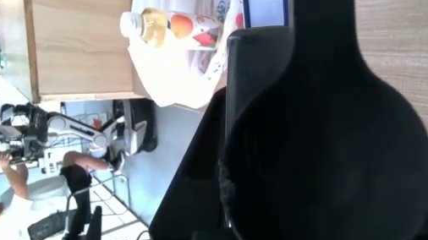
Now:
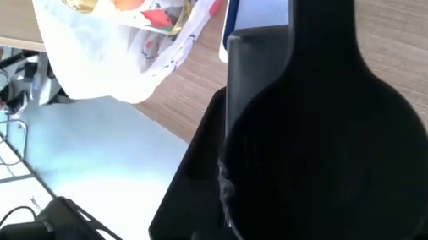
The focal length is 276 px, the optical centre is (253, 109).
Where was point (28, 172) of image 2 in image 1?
[134, 218]
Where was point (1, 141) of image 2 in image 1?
[111, 196]
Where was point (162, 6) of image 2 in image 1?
[205, 29]
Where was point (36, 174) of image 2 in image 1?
[141, 219]
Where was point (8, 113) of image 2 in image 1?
[112, 171]
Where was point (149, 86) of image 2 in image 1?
[207, 90]
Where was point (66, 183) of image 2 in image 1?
hidden
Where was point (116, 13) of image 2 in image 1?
[177, 42]
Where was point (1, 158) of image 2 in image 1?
[112, 210]
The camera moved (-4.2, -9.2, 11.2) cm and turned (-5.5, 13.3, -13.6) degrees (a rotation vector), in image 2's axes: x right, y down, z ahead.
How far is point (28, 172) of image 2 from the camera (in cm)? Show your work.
In image 1: (134, 218)
Lens distortion: too large to triangulate
Depth by eye ≈ 245.6 cm
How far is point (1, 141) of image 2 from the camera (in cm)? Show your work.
In image 1: (111, 196)
Lens distortion: too large to triangulate
Depth by eye ≈ 268.5 cm
